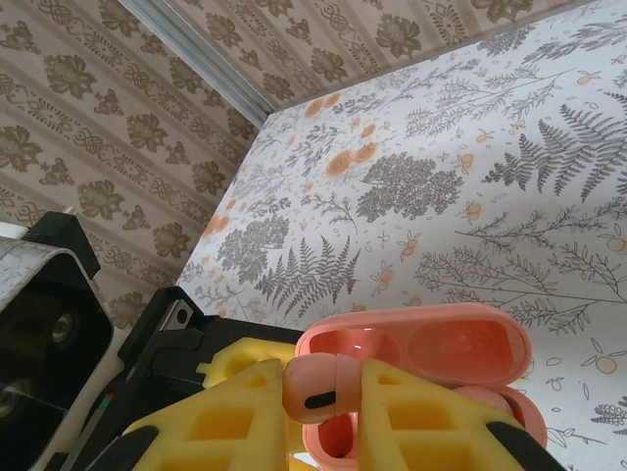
From the lens, the surface at <446, 381> is about 10.0 centimeters away.
From the lens, the surface at <577, 41> is about 34.4 centimeters away.
From the lens, the surface at <167, 272> is about 70.4 centimeters away.
